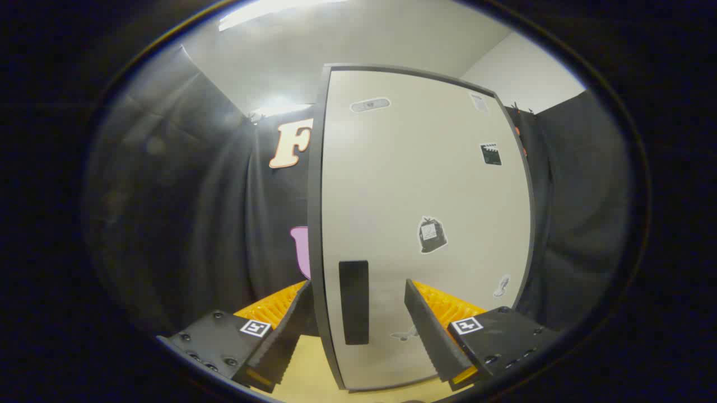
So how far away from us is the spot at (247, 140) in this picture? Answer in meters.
0.807
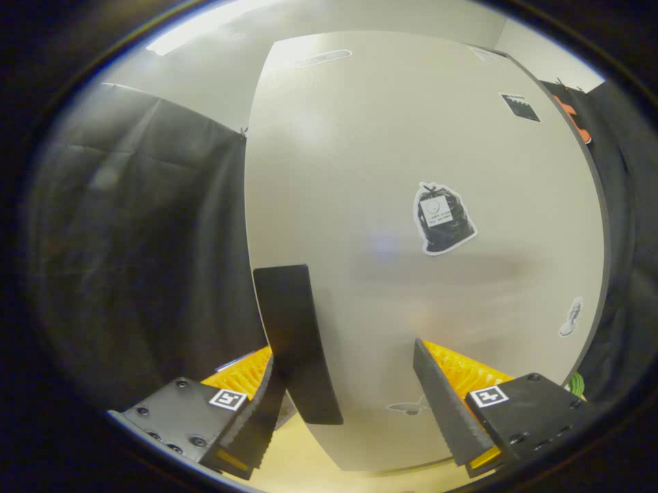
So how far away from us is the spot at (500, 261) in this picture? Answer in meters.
0.132
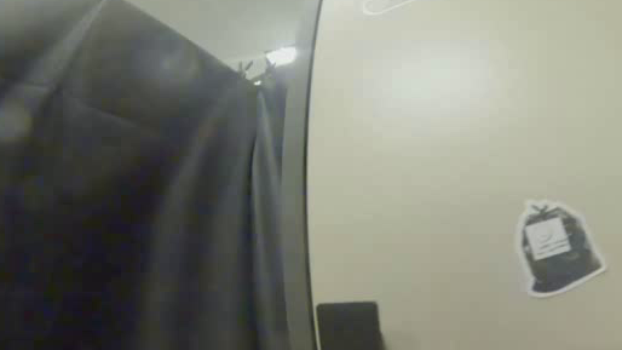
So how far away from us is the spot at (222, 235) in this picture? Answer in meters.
0.952
